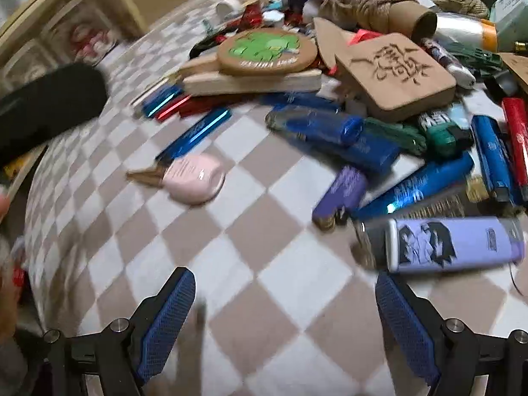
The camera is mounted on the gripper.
Q: Sanity check: how long is the lilac lighter seen at x=344, y=196 really, in centimeters? Answer in JSON.
A: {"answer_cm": 3.9}
Q: How far off is the lilac lighter seen at x=344, y=196 from whoever took this picture, in centimeters? Answer in JSON.
A: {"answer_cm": 14.0}
